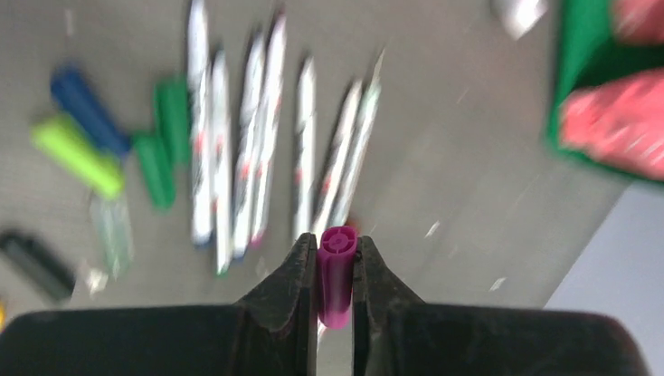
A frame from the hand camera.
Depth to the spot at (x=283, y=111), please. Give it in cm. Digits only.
22.8

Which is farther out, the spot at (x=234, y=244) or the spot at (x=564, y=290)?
spot at (x=564, y=290)

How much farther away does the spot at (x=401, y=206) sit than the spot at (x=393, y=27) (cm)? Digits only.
8.5

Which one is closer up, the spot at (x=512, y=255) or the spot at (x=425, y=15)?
spot at (x=425, y=15)

